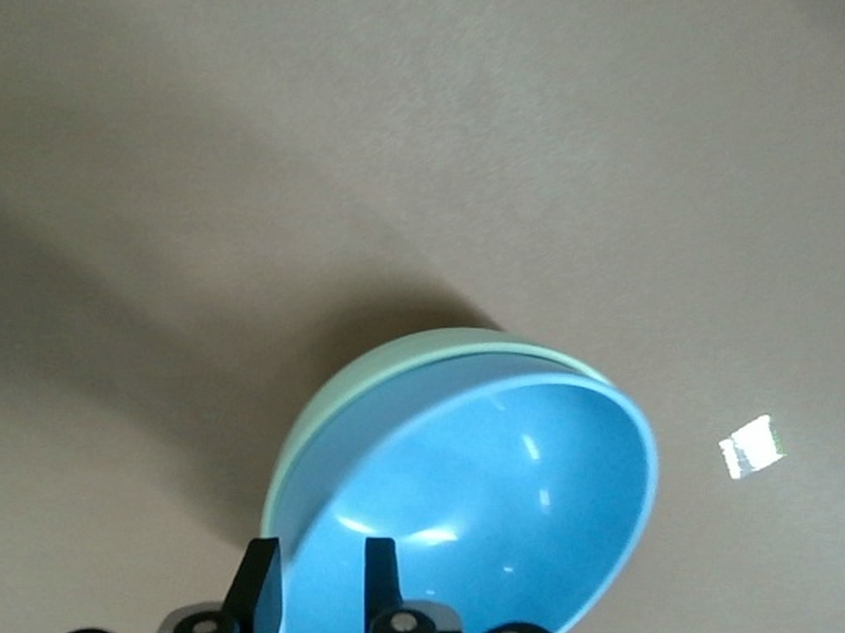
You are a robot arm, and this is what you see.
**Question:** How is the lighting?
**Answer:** The lighting is uneven, with a soft dark shadow on the left and bright reflections.

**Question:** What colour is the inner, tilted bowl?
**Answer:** The inner bowl is light blue.

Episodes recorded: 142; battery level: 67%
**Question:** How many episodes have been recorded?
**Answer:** 142 episodes

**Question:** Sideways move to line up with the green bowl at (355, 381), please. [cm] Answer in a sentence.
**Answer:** For the fingers to line up with the green bowl at (355, 381), the hand should shift 0.8 cm right.

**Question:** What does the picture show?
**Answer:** A blue bowl sits tilted inside a pale green one on a plain greyish-brown surface, with black gripper fingers at the bottom edge.

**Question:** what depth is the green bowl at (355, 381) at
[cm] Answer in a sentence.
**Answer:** From where the picture was taken, the green bowl at (355, 381) is about 19.3 cm away.

